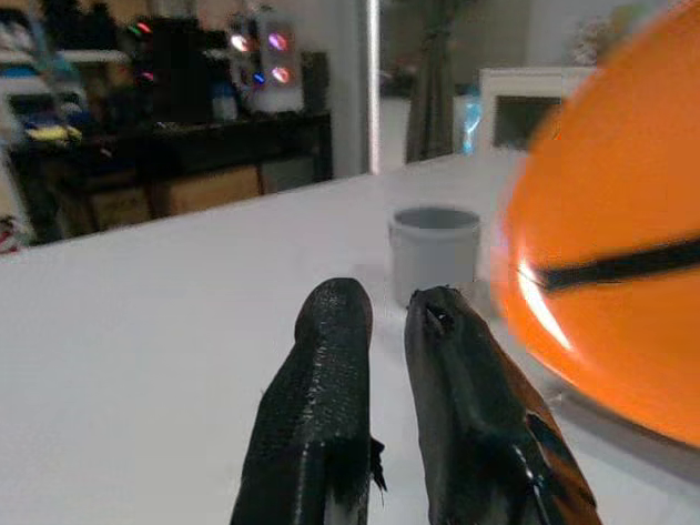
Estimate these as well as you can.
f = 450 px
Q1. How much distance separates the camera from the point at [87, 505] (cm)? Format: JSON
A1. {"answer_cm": 23.1}

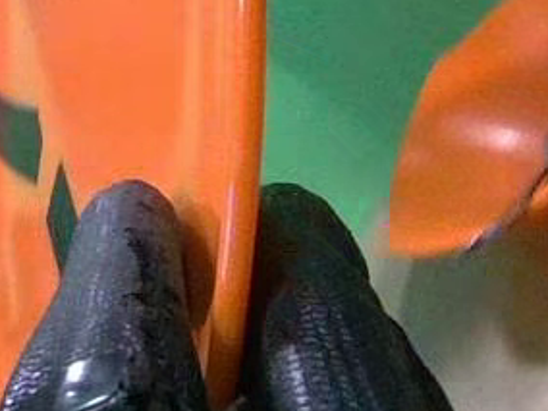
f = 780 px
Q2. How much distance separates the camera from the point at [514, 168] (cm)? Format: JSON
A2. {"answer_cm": 42.3}

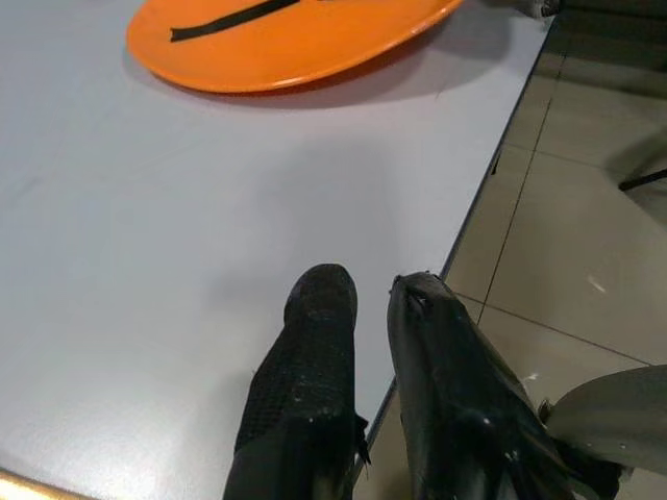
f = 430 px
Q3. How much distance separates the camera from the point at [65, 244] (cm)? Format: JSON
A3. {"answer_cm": 18.2}

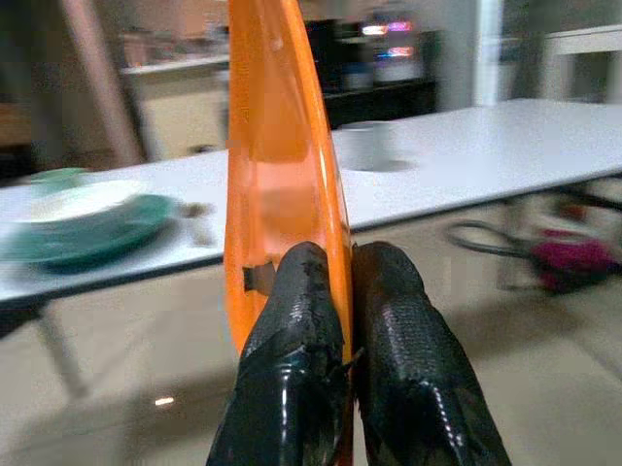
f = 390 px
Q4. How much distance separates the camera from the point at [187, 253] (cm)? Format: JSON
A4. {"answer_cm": 49.3}

